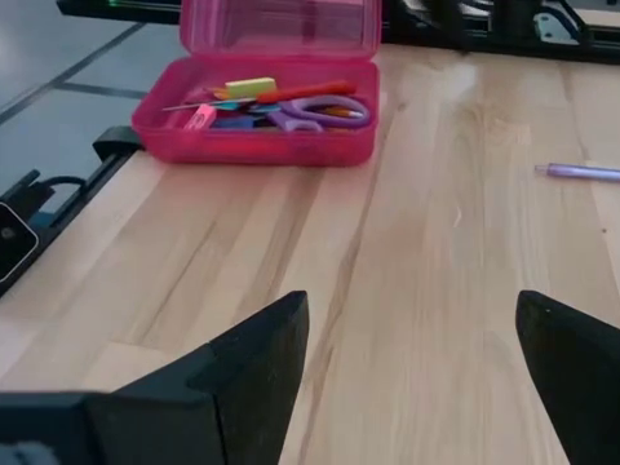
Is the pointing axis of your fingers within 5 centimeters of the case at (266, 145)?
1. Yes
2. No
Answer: 2
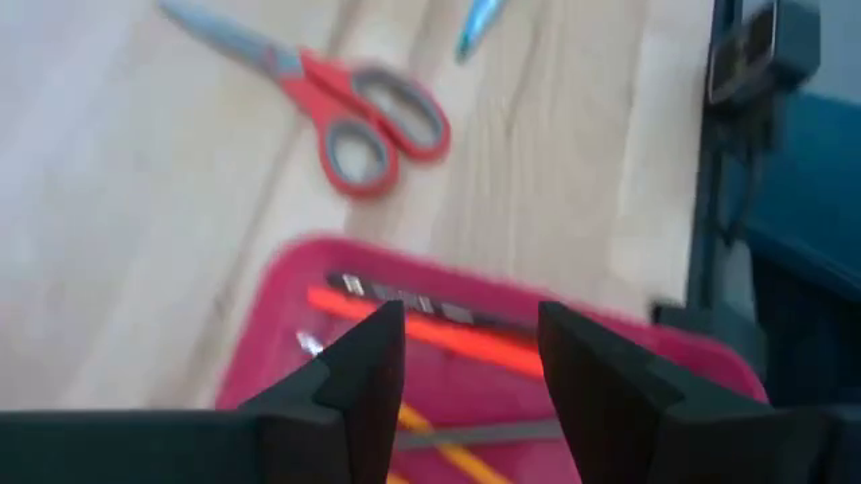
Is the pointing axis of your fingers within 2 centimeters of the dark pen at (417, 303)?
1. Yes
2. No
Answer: 2
